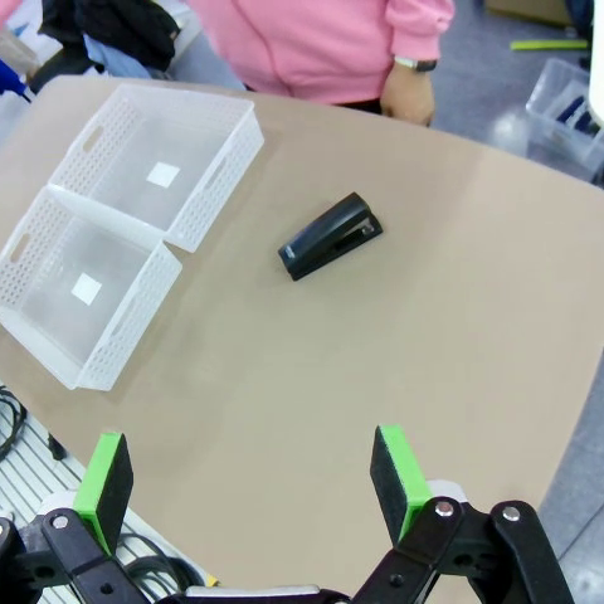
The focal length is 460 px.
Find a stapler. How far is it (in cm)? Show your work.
Pixel: (332, 234)
Opposite edges: (285, 264), (370, 210)
Apparent size = sqrt((370 - 285)^2 + (264 - 210)^2) = 101 px
True size: about 11.0 cm
Distance from the camera = focal length * true size / apparent size = 460 * 11.0 / 101 = 50.1 cm
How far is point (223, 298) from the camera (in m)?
0.558
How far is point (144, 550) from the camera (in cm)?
62.7
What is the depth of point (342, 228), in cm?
47.6
